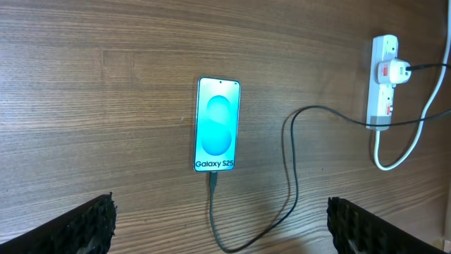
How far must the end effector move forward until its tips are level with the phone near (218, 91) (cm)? 27.3 cm
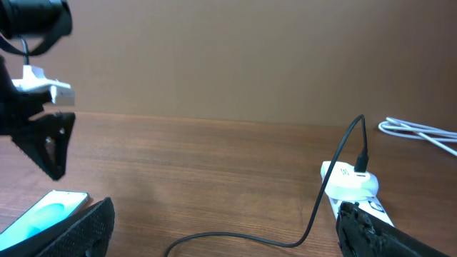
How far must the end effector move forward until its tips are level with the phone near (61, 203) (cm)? 19.1 cm
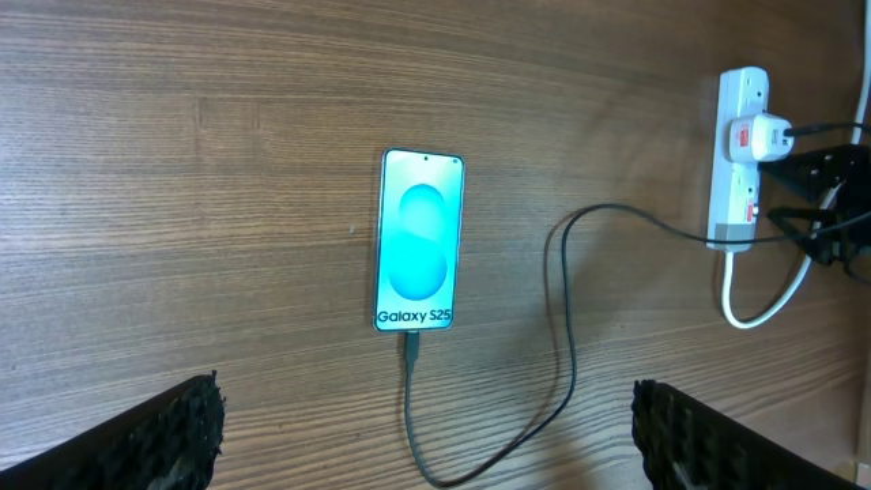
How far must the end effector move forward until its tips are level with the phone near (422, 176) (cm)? 27.3 cm
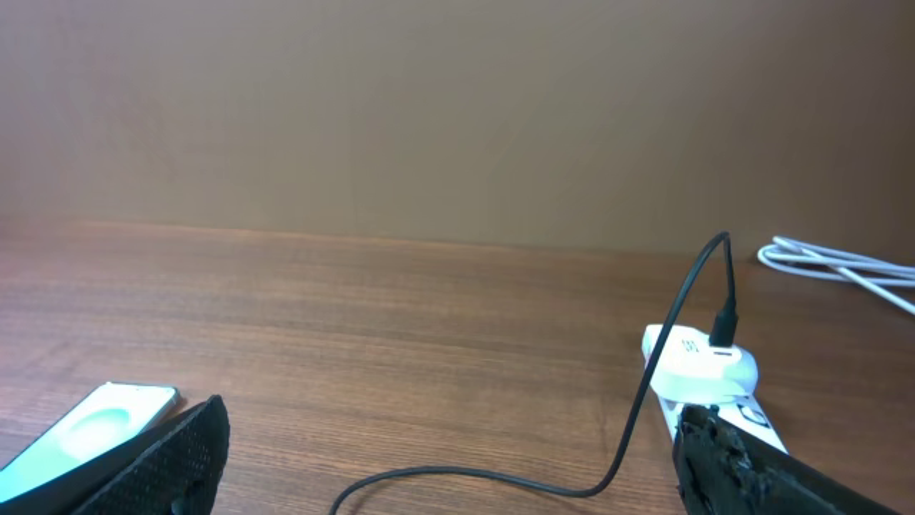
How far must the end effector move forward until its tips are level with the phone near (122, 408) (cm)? 19.0 cm
